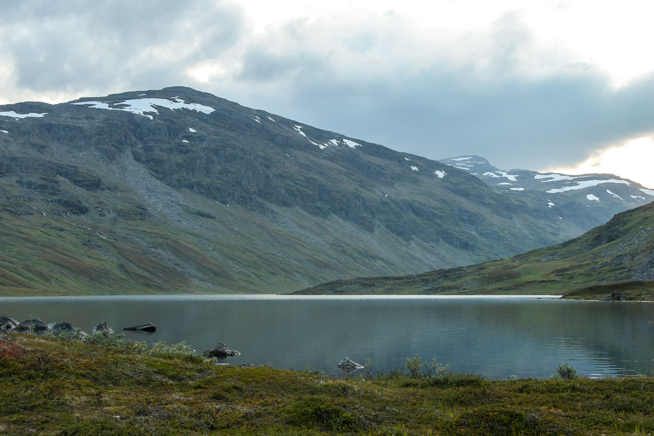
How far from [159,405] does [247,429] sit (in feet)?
16.8

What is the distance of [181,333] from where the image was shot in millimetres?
77669

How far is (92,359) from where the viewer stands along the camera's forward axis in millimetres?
30889

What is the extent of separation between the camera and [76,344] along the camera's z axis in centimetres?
3931

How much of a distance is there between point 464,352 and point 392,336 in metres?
18.3

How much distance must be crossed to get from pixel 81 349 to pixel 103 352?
1528 millimetres

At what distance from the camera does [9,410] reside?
20381 mm

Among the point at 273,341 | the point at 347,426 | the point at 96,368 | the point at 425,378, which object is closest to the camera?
the point at 347,426

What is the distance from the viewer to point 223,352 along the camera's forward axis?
188ft

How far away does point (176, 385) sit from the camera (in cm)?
2909

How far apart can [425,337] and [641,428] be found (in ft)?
181

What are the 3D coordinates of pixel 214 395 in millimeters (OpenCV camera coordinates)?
(-5388, 8601, 26151)

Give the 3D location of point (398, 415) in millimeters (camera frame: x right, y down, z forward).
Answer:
(3169, 8720, 23313)

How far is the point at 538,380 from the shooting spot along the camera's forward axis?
32125 mm

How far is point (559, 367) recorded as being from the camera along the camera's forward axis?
128 feet

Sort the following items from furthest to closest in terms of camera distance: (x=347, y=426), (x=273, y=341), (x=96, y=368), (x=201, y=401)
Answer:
(x=273, y=341), (x=96, y=368), (x=201, y=401), (x=347, y=426)

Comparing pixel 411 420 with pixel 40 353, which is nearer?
pixel 411 420

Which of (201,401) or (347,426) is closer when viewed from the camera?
(347,426)

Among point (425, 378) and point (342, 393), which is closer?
point (342, 393)

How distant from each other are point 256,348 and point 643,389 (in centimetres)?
4397

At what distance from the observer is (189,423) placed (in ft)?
65.2

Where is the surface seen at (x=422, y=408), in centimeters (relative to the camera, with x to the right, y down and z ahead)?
(453, 904, 2492)

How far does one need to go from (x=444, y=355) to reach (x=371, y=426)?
1517 inches
